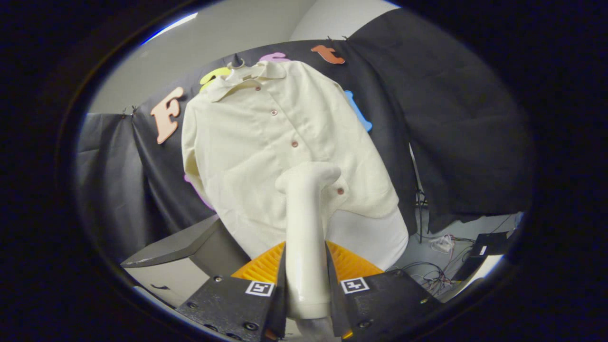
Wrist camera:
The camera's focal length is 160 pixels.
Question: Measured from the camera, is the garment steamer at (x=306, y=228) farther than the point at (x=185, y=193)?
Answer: no

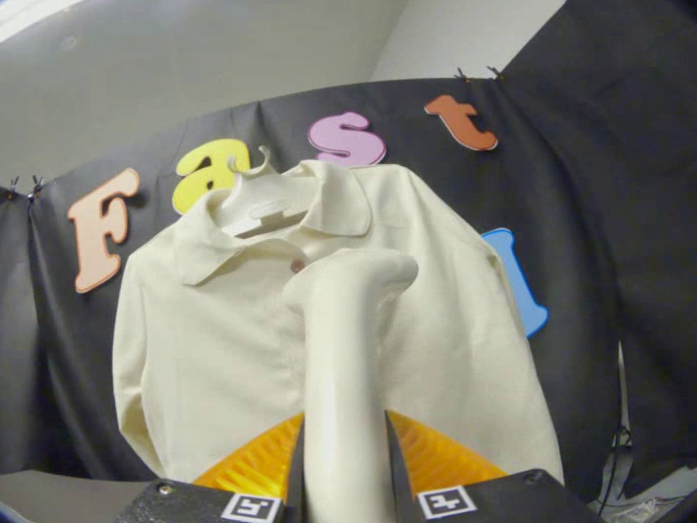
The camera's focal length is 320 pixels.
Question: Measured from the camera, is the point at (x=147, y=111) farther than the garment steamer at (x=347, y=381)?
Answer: yes

